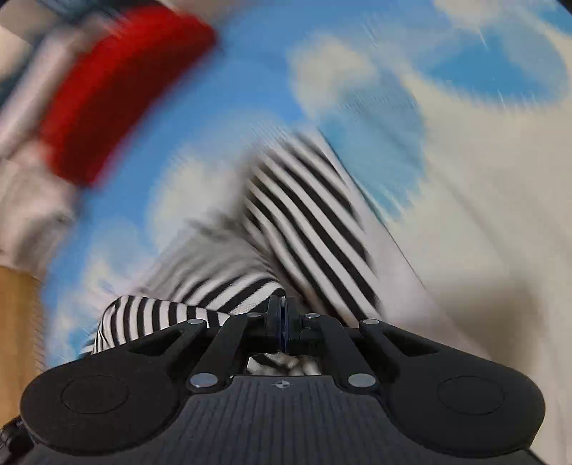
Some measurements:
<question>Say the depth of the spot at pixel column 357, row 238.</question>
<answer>20.4 centimeters</answer>
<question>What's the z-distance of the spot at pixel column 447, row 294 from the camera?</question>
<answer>16.8 centimeters</answer>
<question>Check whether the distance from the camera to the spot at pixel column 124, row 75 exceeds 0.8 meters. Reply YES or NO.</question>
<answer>NO</answer>
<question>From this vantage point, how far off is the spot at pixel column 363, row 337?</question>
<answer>8.4 centimeters</answer>
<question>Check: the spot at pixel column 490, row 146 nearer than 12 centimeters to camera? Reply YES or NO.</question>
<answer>NO</answer>
